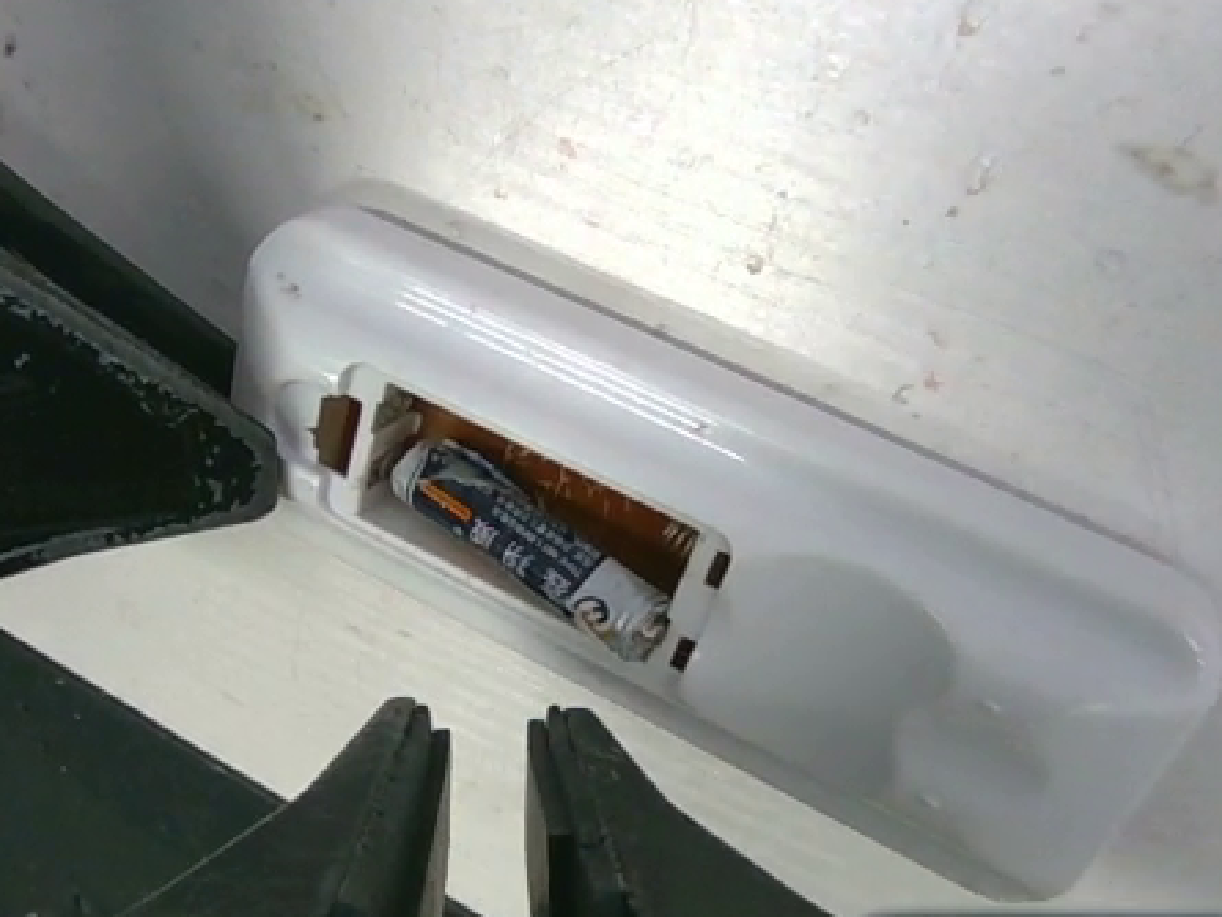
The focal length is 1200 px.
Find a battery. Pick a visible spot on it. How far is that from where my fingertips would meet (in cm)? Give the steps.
Where the fingertips would meet: pixel (483, 718), depth ≈ 14.9 cm
Battery: pixel (446, 479), depth ≈ 15.9 cm
Ahead = object depth - fingertip depth = 15.9 - 14.9 = 1.0 cm
Right of the fingertips ≈ -0.5 cm
Down from the fingertips ≈ -3.1 cm
Distance = √(ahead² + right² + down²) = √(1.0² + (-0.5)² + (-3.1)²) = 3.3 cm
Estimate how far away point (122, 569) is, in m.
0.227
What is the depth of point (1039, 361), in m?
0.140
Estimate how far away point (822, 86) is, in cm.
13.8
